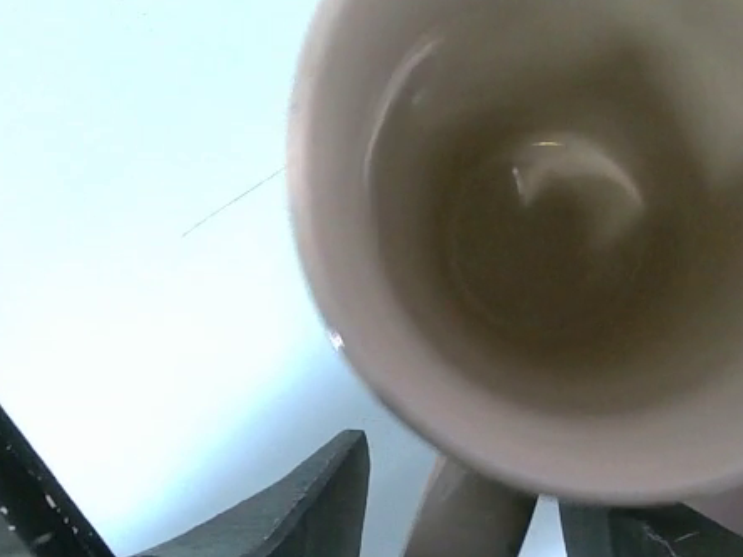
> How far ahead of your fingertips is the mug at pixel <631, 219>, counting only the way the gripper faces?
7.7 cm
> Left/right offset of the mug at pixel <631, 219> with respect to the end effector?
right 5.1 cm
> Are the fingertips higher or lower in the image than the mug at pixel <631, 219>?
lower
